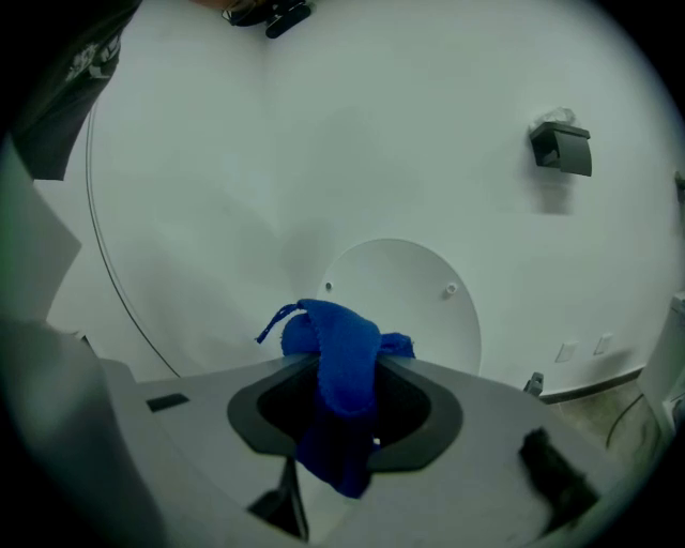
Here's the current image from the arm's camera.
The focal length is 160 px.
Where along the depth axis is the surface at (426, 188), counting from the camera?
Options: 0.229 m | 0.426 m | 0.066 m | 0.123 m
0.426 m
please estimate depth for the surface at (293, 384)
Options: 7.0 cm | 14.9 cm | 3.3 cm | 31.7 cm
7.0 cm
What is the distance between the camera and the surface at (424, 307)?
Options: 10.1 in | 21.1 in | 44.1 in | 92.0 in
10.1 in
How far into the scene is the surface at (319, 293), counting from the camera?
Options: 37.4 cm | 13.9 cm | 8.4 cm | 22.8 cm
37.4 cm
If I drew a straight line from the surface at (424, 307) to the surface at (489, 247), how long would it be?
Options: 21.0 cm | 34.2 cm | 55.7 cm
34.2 cm
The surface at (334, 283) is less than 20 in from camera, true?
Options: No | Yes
Yes
